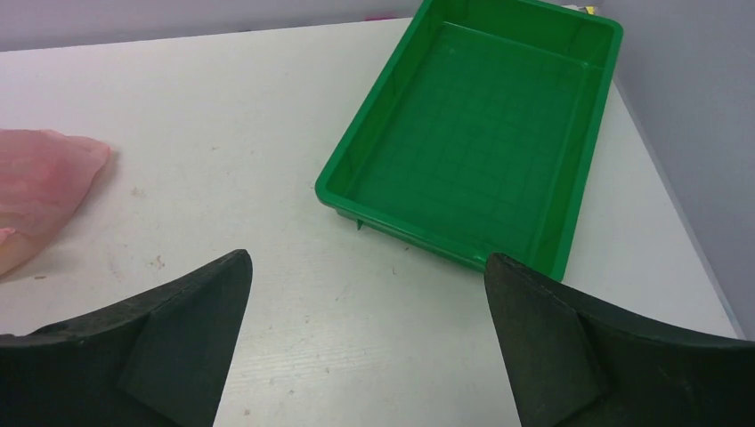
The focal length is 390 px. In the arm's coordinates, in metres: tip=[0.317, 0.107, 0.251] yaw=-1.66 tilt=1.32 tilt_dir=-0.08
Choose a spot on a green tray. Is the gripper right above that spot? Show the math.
Green tray: pixel (457, 168)
Going straight down, the gripper lands at: (376, 343)
Offset right in the picture: about 0.097 m
Offset up in the picture: about 0.198 m
Picture right, in the arm's axes = (cos(yaw), sin(yaw)) = (cos(-1.66), sin(-1.66)) = (-0.089, -0.996)
Picture up, in the arm's axes = (-sin(yaw), cos(yaw)) = (0.996, -0.089)
Move = offset right * picture right + offset up * picture up = 0.097 * (-0.089, -0.996) + 0.198 * (0.996, -0.089) = (0.189, -0.114) m
Target = tip + move = (0.317, 0.107) + (0.189, -0.114) = (0.506, -0.007) m
Length of the move = sqrt(0.189^2 + (-0.114)^2) = 0.221 m
Lined up (within 0.02 m)? 0.221 >= 0.02, so no
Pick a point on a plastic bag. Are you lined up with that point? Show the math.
Plastic bag: pixel (51, 162)
Going straight down, the gripper lands at: (376, 343)
Offset right in the picture: about -0.340 m
Offset up in the picture: about 0.173 m
Picture right, in the arm's axes = (cos(yaw), sin(yaw)) = (cos(-1.66), sin(-1.66)) = (-0.089, -0.996)
Picture up, in the arm's axes = (-sin(yaw), cos(yaw)) = (0.996, -0.089)
Move = offset right * picture right + offset up * picture up = -0.340 * (-0.089, -0.996) + 0.173 * (0.996, -0.089) = (0.203, 0.323) m
Target = tip + move = (0.317, 0.107) + (0.203, 0.323) = (0.520, 0.430) m
Length of the move = sqrt(0.203^2 + 0.323^2) = 0.381 m
Lined up (within 0.02 m)? 0.381 >= 0.02, so no
